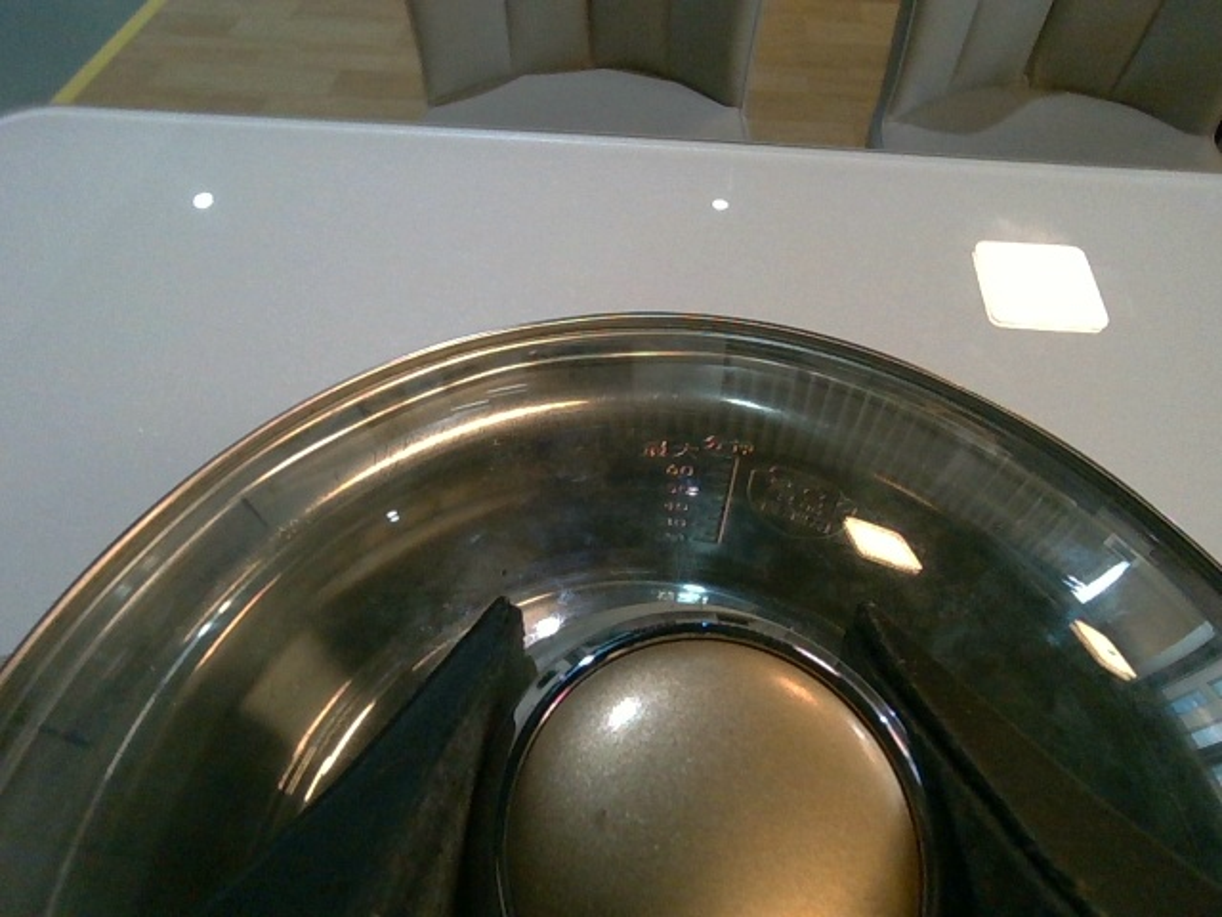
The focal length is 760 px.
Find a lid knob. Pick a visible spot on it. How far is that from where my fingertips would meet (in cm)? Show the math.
Where the fingertips would meet: at (676, 629), depth ≈ 10.2 cm
Lid knob: at (716, 791), depth ≈ 7.5 cm
Forward = object depth − fingertip depth = 7.5 − 10.2 = -2.7 cm
Right of the fingertips ≈ 0.2 cm
Down from the fingertips ≈ 1.0 cm
Total distance = √(forward² + right² + down²) = √((-2.7)² + 0.2² + 1.0²) = 2.9 cm
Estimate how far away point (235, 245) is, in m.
0.437
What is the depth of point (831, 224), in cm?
44.0
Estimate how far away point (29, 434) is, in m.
0.358
